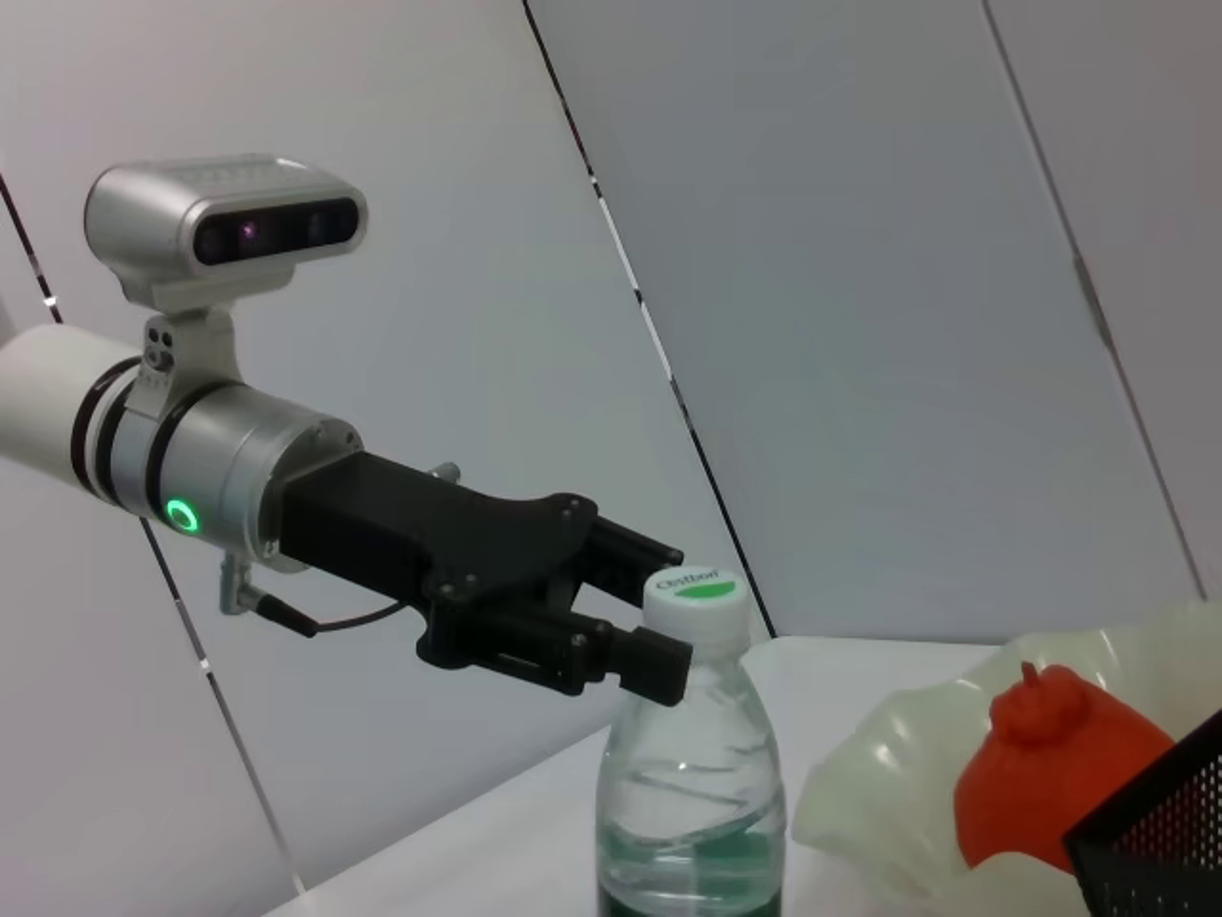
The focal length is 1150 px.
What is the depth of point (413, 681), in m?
0.854
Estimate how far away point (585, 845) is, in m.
0.671
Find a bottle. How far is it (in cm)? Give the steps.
Location: (690, 820)
Endpoints: (610, 742), (774, 742)
Size in the image = 774 − 610 = 164 px
Actual size ≈ 5.5 cm
Depth = focal length × actual size / size in the image = 1150 × 5.5 / 164 = 38.6 cm
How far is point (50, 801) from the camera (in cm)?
76.0
